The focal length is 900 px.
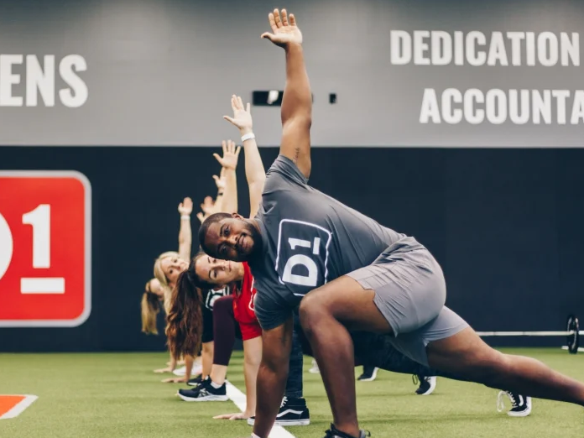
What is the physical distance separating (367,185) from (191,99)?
263 cm

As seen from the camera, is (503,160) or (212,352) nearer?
(212,352)

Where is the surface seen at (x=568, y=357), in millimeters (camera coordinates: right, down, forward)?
(3157, 1580, 10449)

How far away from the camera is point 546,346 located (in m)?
12.3

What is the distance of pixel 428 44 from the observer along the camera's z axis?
12420mm

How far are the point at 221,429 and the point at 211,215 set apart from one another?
1.43 metres

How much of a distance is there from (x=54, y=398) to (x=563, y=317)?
812cm

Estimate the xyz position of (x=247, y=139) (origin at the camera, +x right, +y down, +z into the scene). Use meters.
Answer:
(-0.21, -0.38, 4.35)

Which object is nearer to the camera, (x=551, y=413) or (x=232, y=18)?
(x=551, y=413)

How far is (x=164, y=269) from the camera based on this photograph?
7281mm

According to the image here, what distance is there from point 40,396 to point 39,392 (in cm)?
33

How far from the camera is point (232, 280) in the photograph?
5.08 m

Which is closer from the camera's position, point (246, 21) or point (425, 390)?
point (425, 390)

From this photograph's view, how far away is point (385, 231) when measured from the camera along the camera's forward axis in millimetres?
3778

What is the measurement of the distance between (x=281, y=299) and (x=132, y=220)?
8531 mm

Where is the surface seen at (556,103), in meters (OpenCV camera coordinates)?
(3.62, -1.58, 12.56)

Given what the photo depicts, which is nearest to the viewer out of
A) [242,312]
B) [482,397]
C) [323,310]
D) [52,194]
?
[323,310]

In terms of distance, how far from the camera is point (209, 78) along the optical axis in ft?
39.6

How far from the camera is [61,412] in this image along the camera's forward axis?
5338mm

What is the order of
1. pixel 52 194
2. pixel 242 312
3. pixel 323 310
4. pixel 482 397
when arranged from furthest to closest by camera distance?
pixel 52 194, pixel 482 397, pixel 242 312, pixel 323 310

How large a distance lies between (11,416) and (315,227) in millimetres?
2515

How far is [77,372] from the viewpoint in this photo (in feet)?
27.9

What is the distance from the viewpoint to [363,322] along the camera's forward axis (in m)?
3.42
